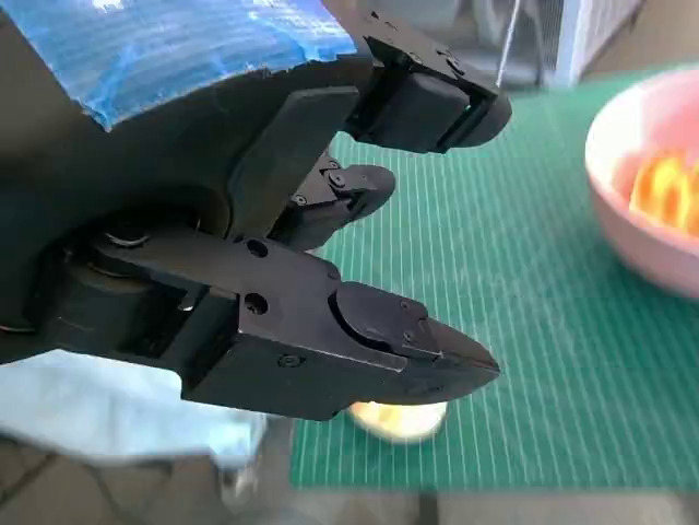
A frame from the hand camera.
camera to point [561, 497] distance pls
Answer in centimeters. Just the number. 26.6
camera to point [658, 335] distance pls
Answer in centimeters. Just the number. 30.4
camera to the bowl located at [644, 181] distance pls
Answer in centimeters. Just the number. 32.1
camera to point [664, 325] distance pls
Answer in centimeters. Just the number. 30.7
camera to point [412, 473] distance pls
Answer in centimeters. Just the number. 29.0
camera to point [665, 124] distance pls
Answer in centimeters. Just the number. 34.6
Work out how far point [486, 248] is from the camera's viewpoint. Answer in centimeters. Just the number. 38.3
